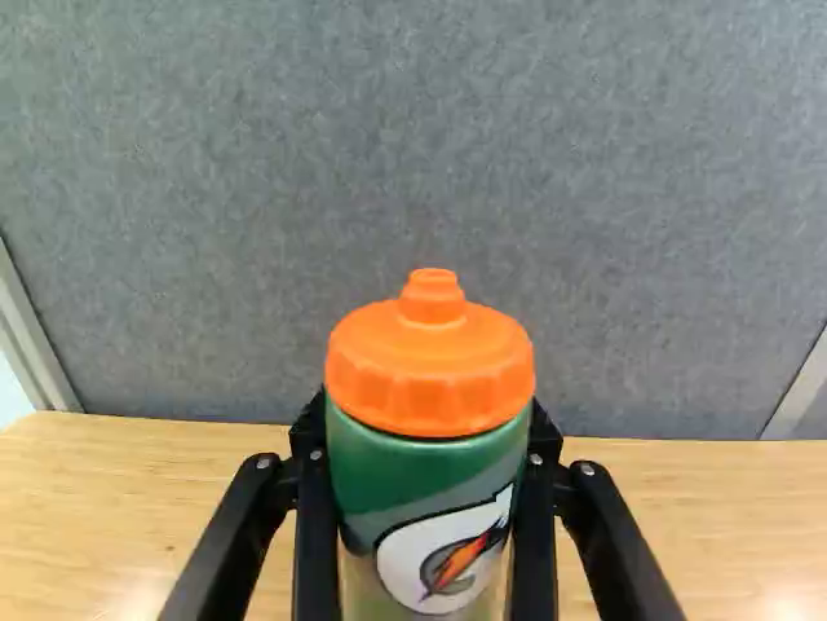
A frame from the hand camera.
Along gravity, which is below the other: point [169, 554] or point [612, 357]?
Point [169, 554]

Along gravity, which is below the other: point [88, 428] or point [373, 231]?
Point [88, 428]

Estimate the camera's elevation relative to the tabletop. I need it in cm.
24.5 cm

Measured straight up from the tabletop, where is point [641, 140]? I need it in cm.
27.7 cm

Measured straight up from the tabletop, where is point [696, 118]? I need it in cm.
29.4 cm

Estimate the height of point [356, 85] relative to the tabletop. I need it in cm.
30.5 cm

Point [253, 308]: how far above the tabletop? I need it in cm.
12.4 cm

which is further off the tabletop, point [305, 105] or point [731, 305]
Point [305, 105]

